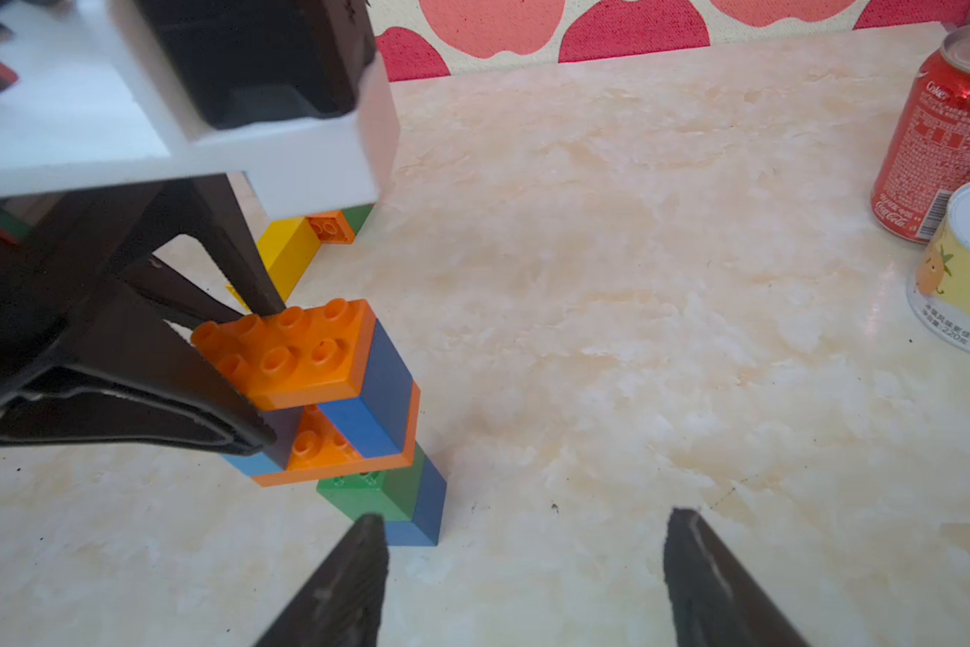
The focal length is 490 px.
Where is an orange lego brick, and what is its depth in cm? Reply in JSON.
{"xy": [294, 360], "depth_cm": 15.5}
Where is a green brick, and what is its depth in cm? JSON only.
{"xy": [380, 492], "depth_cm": 21.7}
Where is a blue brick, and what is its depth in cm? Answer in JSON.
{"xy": [370, 417], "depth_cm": 16.4}
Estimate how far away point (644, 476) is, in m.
0.27
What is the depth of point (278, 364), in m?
0.15
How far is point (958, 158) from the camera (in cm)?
28.6
